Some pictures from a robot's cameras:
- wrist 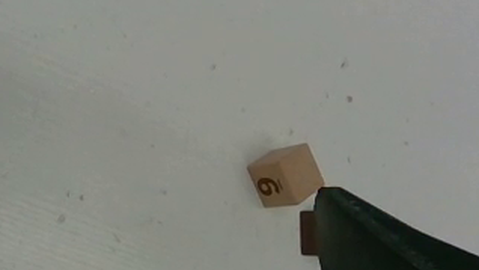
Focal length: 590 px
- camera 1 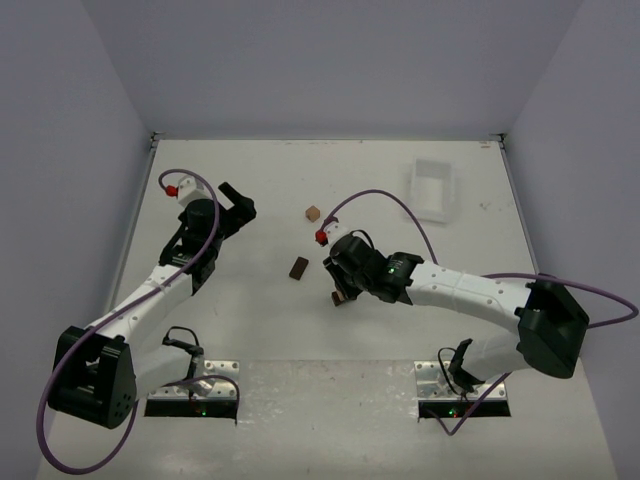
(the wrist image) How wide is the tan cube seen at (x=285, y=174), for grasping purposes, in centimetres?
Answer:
Roughly 4.0 centimeters.
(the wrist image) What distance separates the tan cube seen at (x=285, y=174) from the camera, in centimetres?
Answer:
Roughly 36.0 centimeters.
